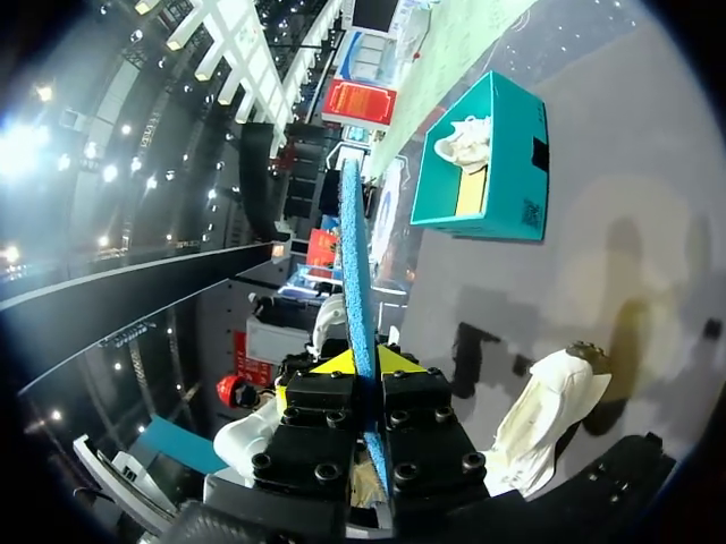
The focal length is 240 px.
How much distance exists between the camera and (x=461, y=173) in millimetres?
674

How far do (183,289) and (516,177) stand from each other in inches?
290.35

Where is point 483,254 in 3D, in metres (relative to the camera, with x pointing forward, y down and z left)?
(0.519, -0.015, -0.272)

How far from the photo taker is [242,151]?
6.23 meters

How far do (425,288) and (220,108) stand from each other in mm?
7279

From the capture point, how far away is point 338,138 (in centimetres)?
701.0

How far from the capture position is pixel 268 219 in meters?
7.07

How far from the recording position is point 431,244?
86.0cm

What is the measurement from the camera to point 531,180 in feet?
1.04

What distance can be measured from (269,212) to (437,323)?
24.282ft

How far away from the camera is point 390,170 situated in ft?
17.66

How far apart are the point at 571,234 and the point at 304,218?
752.0 centimetres

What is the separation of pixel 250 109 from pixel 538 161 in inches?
311.48

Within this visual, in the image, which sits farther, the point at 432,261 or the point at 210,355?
the point at 210,355

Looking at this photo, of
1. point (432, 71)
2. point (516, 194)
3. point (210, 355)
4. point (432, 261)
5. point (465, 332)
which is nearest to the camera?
point (516, 194)

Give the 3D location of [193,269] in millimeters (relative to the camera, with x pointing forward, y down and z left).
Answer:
(5550, 242, 4974)

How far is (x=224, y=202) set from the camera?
21.095ft

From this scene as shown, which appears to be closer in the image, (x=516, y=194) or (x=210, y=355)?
(x=516, y=194)

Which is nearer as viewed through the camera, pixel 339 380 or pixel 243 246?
pixel 339 380

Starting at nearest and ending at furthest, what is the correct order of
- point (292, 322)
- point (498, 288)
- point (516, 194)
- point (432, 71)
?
point (516, 194) < point (498, 288) < point (432, 71) < point (292, 322)

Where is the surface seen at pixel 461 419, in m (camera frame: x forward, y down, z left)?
(0.432, 0.365, -0.213)

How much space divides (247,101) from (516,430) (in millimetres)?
8145

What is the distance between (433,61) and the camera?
3281 millimetres
